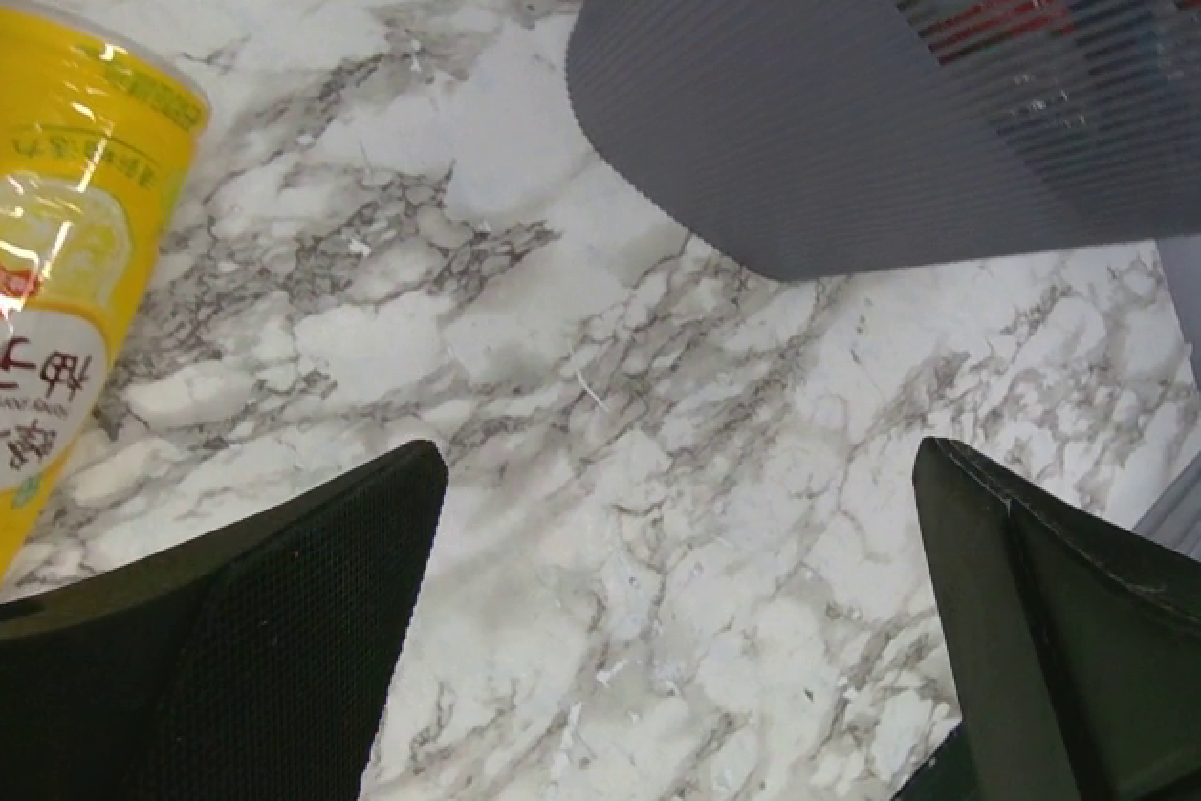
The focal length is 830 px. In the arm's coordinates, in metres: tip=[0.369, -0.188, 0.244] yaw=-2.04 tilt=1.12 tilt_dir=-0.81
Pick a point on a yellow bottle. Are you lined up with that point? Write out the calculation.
Yellow bottle: pixel (43, 169)
Where the gripper would land if it went straight down: (363, 461)
Error right in the picture ≈ -0.106 m
Error up in the picture ≈ 0.080 m
Picture right, in the arm's axes = (cos(yaw), sin(yaw)) = (cos(-2.04), sin(-2.04)) = (-0.452, -0.892)
Picture up, in the arm's axes = (-sin(yaw), cos(yaw)) = (0.892, -0.452)
Move = error right × picture right + error up × picture up = -0.106 × (-0.452, -0.892) + 0.080 × (0.892, -0.452) = (0.119, 0.058) m
Target = tip + move = (0.369, -0.188) + (0.119, 0.058) = (0.488, -0.130) m
Length of the move = √(0.119² + 0.058²) = 0.132 m
Lined up (within 0.02 m)? 0.132 ≥ 0.02, so no
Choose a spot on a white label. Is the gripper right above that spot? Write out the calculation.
White label: pixel (2, 379)
Where the gripper would land if it went straight down: (363, 461)
Error right in the picture ≈ -0.110 m
Error up in the picture ≈ 0.022 m
Picture right, in the arm's axes = (cos(yaw), sin(yaw)) = (cos(-2.04), sin(-2.04)) = (-0.452, -0.892)
Picture up, in the arm's axes = (-sin(yaw), cos(yaw)) = (0.892, -0.452)
Move = error right × picture right + error up × picture up = -0.110 × (-0.452, -0.892) + 0.022 × (0.892, -0.452) = (0.069, 0.088) m
Target = tip + move = (0.369, -0.188) + (0.069, 0.088) = (0.438, -0.100) m
Length of the move = √(0.069² + 0.088²) = 0.112 m
Lined up (within 0.02 m)? 0.112 ≥ 0.02, so no
